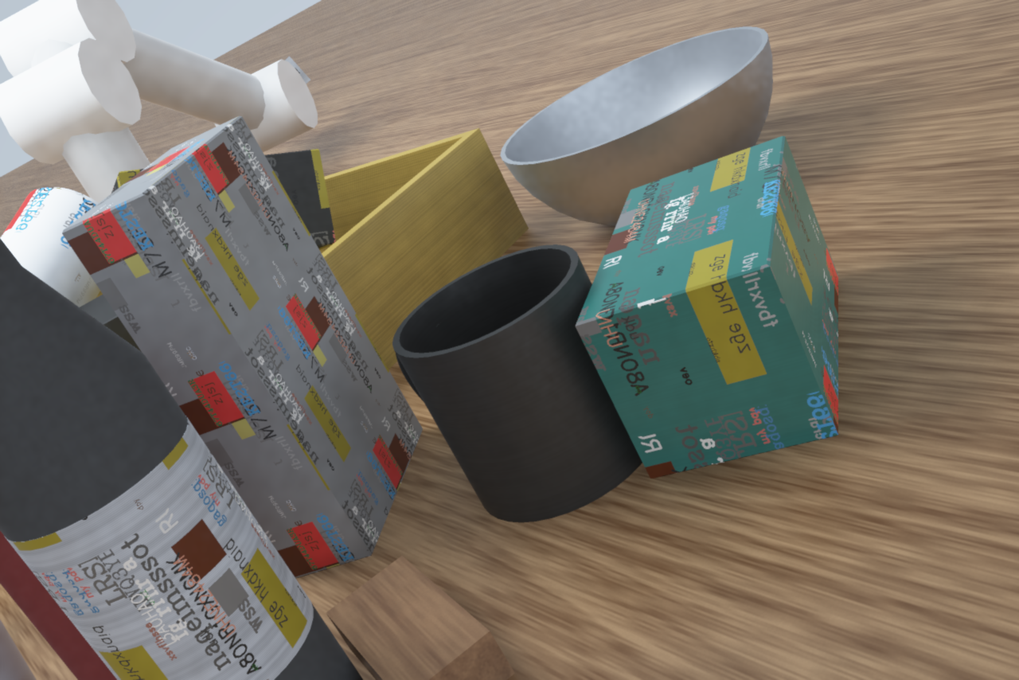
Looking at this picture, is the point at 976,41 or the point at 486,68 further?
the point at 486,68

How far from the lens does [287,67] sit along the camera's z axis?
1.299m

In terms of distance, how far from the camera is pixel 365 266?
2.047 ft

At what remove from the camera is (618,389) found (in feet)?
1.284

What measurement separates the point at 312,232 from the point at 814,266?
0.341m

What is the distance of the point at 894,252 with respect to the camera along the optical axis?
18.72 inches

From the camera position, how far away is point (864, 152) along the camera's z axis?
1.930 ft

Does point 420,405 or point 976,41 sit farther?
point 976,41

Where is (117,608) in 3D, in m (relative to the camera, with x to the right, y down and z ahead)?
(-0.110, 0.075, 0.310)

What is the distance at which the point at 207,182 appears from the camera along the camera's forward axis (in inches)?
16.98

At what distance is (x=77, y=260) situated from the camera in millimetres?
815

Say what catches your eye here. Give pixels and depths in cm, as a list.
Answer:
- box (718,314): 36.7 cm

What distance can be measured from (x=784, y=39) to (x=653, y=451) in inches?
22.02

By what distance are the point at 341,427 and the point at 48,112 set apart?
0.684m

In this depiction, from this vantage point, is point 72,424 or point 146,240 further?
point 146,240

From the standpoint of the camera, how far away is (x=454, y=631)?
1.145ft

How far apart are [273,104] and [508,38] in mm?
401

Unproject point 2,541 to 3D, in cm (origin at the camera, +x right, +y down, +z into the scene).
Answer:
(-16.8, 6.7, 36.7)
